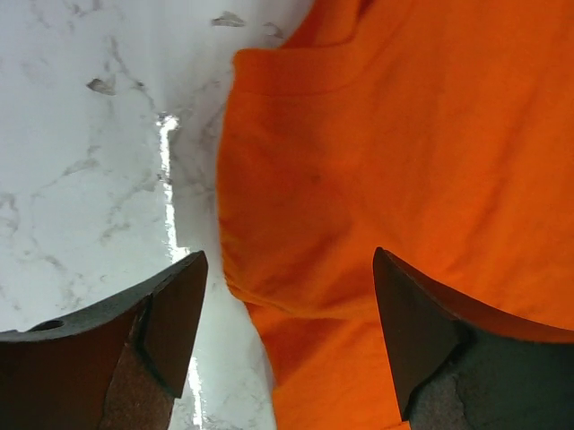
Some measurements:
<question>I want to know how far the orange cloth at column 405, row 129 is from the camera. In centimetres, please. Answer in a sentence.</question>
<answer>It's roughly 17.5 centimeters from the lens.</answer>
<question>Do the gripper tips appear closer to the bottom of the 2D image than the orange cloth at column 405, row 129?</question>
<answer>Yes.</answer>
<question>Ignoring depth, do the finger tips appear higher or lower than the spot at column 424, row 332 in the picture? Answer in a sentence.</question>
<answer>The finger tips are higher in the picture.</answer>
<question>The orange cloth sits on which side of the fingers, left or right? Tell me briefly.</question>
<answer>Hmm, right.</answer>
